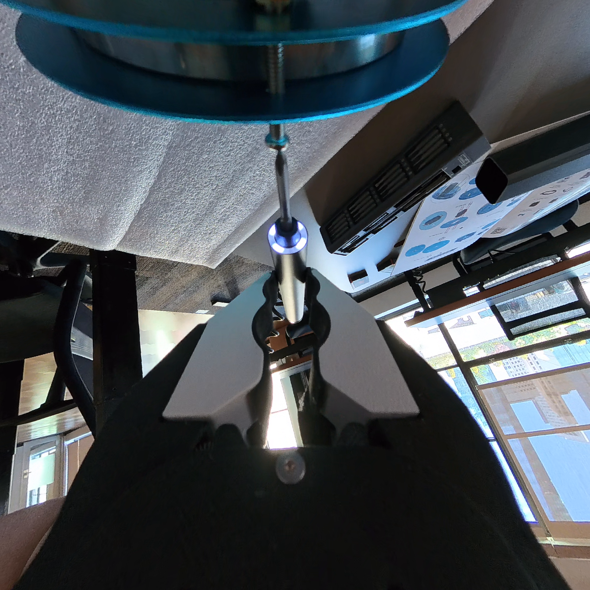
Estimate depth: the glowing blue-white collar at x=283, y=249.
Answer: Approximately 11.1 cm.
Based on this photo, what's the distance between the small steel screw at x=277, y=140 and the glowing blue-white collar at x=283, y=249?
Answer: Approximately 5.3 cm.
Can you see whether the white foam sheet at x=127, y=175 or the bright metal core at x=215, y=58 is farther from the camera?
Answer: The white foam sheet.
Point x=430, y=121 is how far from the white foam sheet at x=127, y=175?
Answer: Approximately 24.5 cm.
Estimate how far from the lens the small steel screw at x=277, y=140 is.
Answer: Approximately 6.0 cm.
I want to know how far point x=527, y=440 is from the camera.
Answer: Approximately 243.0 cm.
